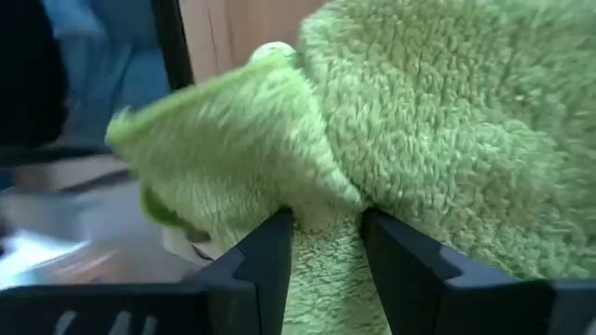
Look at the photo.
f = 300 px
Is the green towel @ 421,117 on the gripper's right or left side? right
